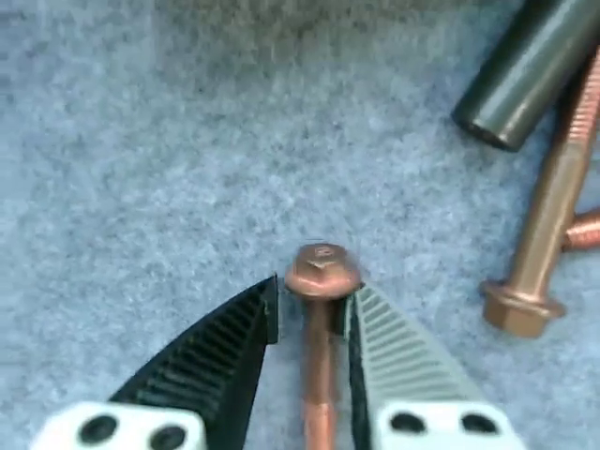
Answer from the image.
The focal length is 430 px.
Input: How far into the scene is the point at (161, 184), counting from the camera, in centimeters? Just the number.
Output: 11.7
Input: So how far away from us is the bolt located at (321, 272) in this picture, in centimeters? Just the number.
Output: 10.6
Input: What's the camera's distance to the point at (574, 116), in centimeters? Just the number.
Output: 9.8
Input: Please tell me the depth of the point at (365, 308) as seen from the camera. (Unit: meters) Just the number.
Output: 0.104
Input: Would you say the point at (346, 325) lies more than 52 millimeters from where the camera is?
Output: yes
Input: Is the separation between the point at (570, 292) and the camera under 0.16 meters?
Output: yes
